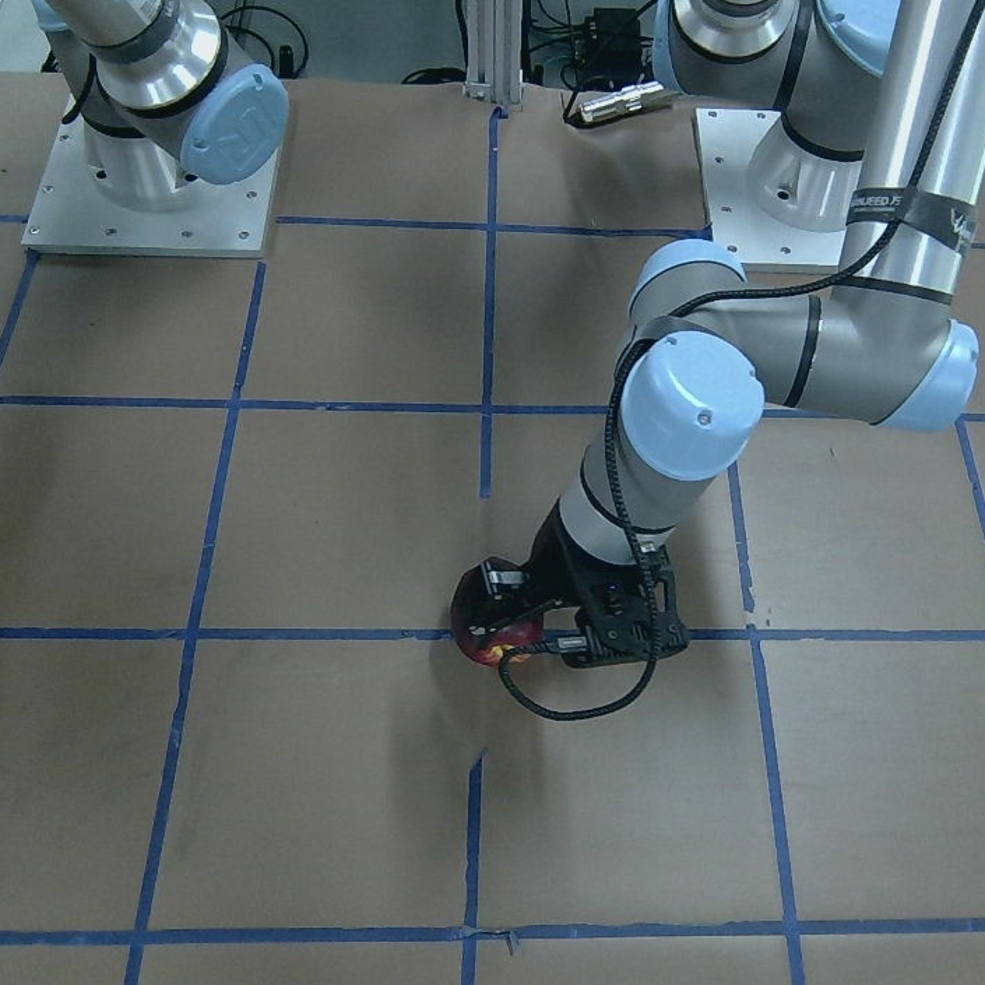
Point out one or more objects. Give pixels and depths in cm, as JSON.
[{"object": "aluminium frame post", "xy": [495, 7], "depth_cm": 109.0}]
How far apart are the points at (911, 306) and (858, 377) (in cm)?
5.3
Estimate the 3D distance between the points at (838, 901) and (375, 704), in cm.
40.3
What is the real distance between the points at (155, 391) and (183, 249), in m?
0.184
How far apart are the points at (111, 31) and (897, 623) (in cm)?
82.1
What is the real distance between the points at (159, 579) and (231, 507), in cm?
8.9
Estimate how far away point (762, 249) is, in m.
1.082
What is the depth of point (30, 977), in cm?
70.4
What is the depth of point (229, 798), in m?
0.773
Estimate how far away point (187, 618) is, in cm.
84.9
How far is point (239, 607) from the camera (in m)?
0.860
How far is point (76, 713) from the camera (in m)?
0.802
